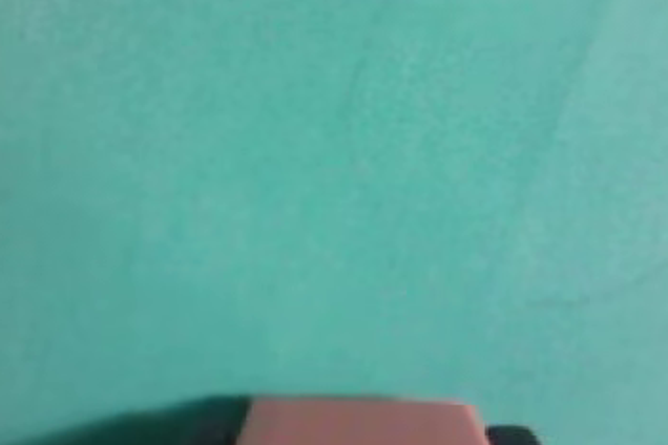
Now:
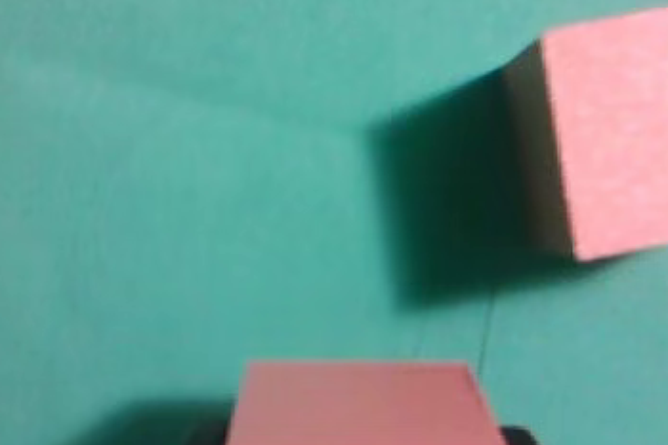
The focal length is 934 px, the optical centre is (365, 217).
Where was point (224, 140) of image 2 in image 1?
out of view
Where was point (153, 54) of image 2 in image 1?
out of view
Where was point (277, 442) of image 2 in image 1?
moved
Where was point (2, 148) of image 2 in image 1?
out of view
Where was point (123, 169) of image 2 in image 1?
out of view
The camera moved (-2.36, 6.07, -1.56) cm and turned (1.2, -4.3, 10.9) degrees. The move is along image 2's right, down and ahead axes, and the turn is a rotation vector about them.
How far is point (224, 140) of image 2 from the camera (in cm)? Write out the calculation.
Match in image 1: out of view, so can't triangulate
Estimated depth ≈ 15.4 cm
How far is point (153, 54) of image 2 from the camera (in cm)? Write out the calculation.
Match in image 1: out of view, so can't triangulate
Estimated depth ≈ 15.4 cm
